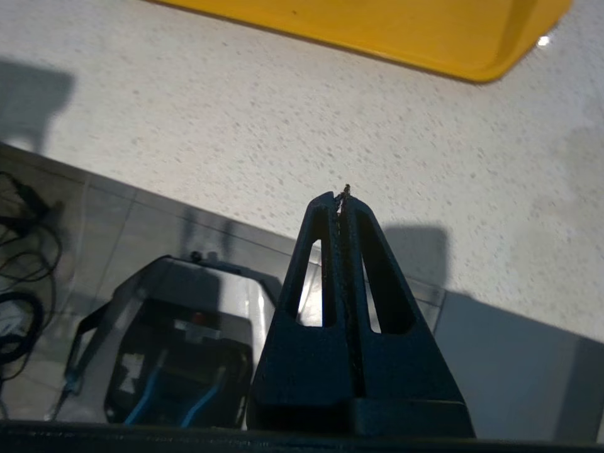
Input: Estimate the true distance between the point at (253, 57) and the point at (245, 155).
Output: It's about 8.4cm.
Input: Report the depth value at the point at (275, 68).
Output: The camera is 33.7cm from the point at (275, 68).
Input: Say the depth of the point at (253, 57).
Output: Its depth is about 33.9cm.
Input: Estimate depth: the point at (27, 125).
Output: 35.9cm from the camera.
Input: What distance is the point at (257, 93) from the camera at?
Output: Maybe 33.4cm.
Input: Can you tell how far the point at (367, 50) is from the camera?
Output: About 33.1cm from the camera.
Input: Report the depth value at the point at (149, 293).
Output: Roughly 93.4cm.
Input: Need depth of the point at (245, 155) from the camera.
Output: It's about 32.8cm away.
